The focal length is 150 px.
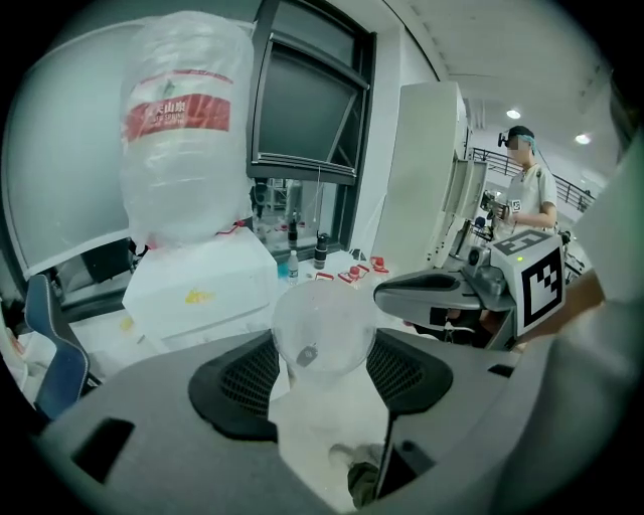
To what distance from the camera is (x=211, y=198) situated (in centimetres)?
22.8

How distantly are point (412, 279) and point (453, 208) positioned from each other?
4.082 feet

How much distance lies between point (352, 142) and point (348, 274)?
107.1 centimetres

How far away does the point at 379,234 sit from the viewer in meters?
1.173

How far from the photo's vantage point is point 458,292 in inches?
4.39

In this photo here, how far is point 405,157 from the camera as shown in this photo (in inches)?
34.03

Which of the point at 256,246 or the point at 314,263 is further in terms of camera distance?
the point at 314,263

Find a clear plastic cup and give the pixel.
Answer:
(323, 338)

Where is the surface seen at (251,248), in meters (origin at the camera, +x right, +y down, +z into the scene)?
(-0.153, -0.013, 0.309)

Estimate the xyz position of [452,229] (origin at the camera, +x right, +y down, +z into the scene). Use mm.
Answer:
(1384, -268, 1309)

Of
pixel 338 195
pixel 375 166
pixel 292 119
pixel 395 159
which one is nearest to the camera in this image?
pixel 292 119

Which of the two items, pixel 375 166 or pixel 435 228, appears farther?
pixel 375 166

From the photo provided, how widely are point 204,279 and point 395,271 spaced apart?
119.0 cm

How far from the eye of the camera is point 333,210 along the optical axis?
145.9 cm

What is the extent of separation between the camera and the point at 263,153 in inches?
27.27

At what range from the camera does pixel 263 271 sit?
0.922ft

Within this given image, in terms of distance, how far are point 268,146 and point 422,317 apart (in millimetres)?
1073

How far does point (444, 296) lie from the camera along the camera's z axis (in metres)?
0.114
